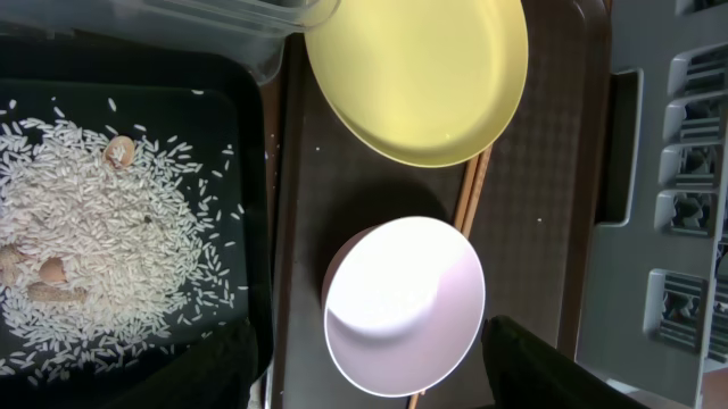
Of the spot at pixel x=96, y=195 and the spot at pixel x=224, y=285, the shallower in depth is the spot at pixel x=96, y=195.
From the camera's viewpoint, the farther of the spot at pixel x=640, y=141 and the spot at pixel x=214, y=71 is the spot at pixel x=640, y=141.
Looking through the camera, the spot at pixel x=547, y=282 is about 354 mm away.
Taking depth into account, the spot at pixel x=547, y=282 and the spot at pixel x=609, y=311 are 70 mm apart.
The camera sees the spot at pixel x=594, y=138 at a depth of 361 mm.
Straight-line distance, the spot at pixel x=594, y=138 to the spot at pixel x=640, y=141: 38 mm.
